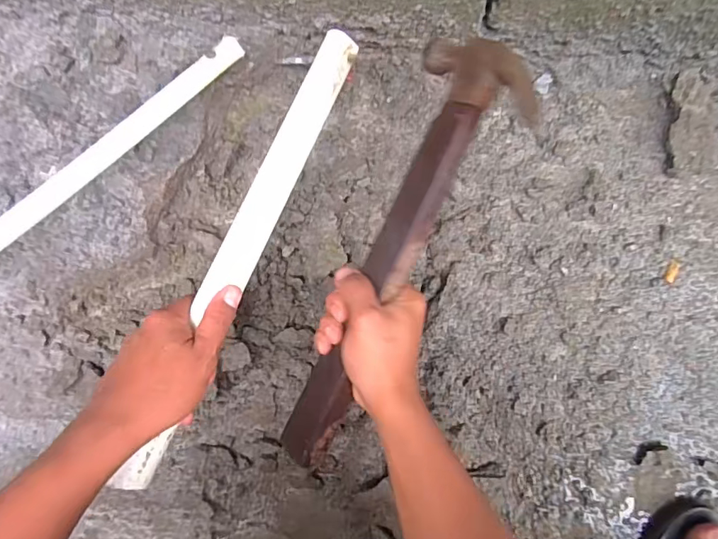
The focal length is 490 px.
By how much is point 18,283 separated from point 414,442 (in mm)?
465

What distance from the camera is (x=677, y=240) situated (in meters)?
0.503

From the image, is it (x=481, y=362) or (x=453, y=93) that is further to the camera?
(x=481, y=362)

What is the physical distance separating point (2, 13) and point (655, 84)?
68.7 centimetres

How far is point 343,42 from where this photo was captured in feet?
1.476

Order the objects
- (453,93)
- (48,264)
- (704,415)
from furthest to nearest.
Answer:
1. (48,264)
2. (704,415)
3. (453,93)

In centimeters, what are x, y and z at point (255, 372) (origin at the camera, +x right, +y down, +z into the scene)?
(-11.0, 11.0, 52.4)

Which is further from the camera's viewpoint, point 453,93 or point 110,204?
point 110,204

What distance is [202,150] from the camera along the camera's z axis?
1.739 feet

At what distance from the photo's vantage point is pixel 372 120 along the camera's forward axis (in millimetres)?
539

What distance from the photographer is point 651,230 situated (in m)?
0.506

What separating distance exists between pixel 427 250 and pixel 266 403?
235 mm

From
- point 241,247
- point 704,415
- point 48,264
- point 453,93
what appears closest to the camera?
point 453,93

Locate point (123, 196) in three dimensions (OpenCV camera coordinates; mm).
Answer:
(-240, -74, 512)

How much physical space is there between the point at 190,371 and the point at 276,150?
0.199 meters

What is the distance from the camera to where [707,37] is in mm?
444

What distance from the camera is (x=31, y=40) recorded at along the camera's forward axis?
0.527 meters

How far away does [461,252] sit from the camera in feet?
1.678

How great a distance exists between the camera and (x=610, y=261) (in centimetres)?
50.3

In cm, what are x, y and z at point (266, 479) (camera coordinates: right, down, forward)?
(-9.7, 22.0, 51.6)

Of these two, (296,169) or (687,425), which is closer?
(296,169)

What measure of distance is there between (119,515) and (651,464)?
0.558 metres

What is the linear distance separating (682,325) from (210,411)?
0.506m
